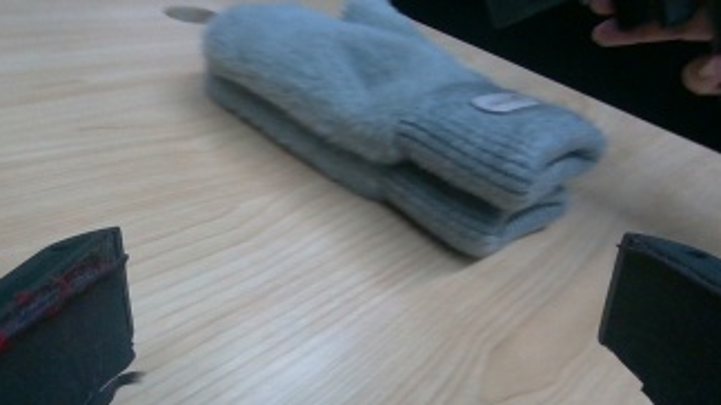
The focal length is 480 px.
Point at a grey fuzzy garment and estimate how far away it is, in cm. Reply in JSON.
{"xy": [346, 85], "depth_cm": 23.3}
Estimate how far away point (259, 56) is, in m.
0.251
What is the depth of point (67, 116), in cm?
25.8
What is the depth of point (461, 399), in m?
0.158
